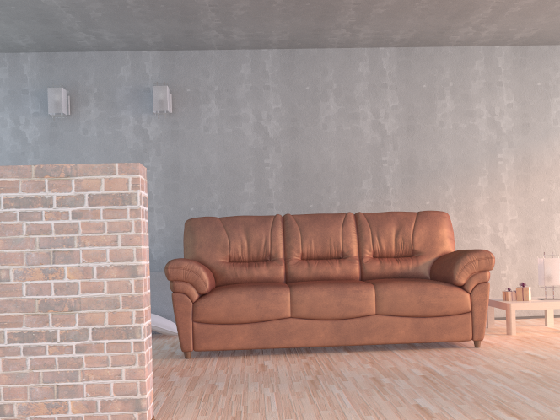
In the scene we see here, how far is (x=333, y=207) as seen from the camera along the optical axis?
21.8ft

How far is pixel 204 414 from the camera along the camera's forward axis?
3.18m

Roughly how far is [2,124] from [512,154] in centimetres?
452

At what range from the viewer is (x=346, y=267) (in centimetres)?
548

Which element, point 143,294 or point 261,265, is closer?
point 143,294

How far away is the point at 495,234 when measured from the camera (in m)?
6.70

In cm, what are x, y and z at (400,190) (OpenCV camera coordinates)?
(108, -18, 669)

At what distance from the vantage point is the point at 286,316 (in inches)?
191

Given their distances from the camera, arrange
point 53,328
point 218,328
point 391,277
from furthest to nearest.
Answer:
point 391,277 → point 218,328 → point 53,328

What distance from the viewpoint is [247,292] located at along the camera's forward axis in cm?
486

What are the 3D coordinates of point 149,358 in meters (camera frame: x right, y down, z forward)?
(-0.53, 0.61, 3.05)

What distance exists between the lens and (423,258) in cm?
557

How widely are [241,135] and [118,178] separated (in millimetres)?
3753

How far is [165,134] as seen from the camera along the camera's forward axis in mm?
6634

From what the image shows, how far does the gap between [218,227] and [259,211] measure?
104 centimetres

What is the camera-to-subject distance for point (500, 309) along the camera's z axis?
6664 mm

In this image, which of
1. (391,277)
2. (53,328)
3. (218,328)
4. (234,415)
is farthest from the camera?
(391,277)

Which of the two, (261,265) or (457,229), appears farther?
(457,229)

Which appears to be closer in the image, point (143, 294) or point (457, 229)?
point (143, 294)

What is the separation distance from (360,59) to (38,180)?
4315mm

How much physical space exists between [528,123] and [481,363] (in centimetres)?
319

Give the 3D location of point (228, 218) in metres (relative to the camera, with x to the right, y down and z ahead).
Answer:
(-0.39, 0.06, 5.72)

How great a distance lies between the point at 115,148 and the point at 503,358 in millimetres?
3805
